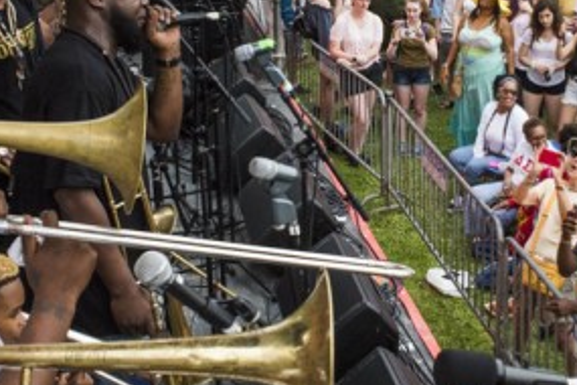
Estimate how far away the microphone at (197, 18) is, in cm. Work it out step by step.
Opposite edges: (169, 19), (226, 16)
Physical span parallel to the image plane: about 29.8 cm
Span in pixels = sqrt((226 - 169)^2 + (19 - 16)^2) = 57 px
Focal length: about 990 px
Depth = focal length * physical span / span in pixels = 990 * 29.8 / 57 = 517.6 cm
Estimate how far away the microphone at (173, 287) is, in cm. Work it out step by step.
Opposite edges: (140, 255), (227, 333)
Physical span parallel to the image plane: about 33.6 cm
Span in pixels = sqrt((227 - 140)^2 + (333 - 255)^2) = 117 px
Depth = focal length * physical span / span in pixels = 990 * 33.6 / 117 = 284.3 cm
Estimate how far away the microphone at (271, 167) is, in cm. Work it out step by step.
Opposite edges: (248, 165), (300, 177)
Physical span parallel to the image plane: about 21.2 cm
Span in pixels = sqrt((300 - 248)^2 + (177 - 165)^2) = 53 px
Depth = focal length * physical span / span in pixels = 990 * 21.2 / 53 = 396.0 cm
